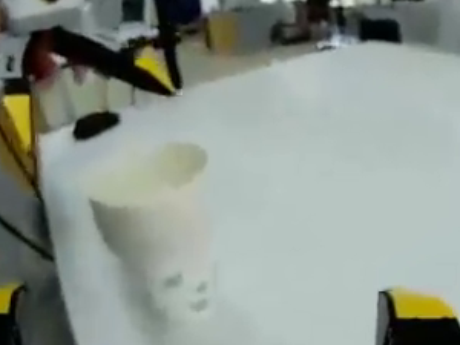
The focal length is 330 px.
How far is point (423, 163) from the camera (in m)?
0.323
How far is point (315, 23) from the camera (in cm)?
495.9
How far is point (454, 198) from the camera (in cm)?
25.3
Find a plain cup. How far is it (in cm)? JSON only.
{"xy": [146, 204], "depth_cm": 14.5}
